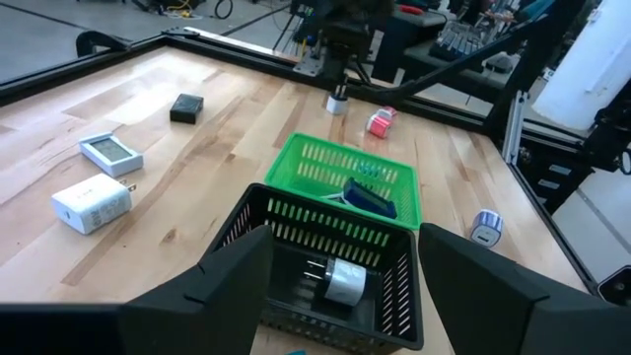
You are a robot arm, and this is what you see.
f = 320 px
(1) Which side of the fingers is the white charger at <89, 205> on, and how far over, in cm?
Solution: 19.8 cm left
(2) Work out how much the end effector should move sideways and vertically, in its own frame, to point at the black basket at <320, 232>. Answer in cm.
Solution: 0.8 cm left, 8.9 cm down
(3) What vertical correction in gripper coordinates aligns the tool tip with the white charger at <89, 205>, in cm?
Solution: 5.2 cm down
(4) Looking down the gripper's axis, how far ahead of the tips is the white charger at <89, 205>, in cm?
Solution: 13.9 cm
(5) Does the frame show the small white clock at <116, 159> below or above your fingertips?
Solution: above
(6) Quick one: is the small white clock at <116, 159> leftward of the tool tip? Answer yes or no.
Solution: yes
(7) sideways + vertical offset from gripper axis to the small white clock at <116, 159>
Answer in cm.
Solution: 22.3 cm left, 3.7 cm down
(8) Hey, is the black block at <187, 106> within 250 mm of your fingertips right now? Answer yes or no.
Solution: no
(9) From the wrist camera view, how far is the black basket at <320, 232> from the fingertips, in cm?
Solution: 18.6 cm
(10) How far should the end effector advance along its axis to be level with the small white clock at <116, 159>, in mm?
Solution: 223 mm
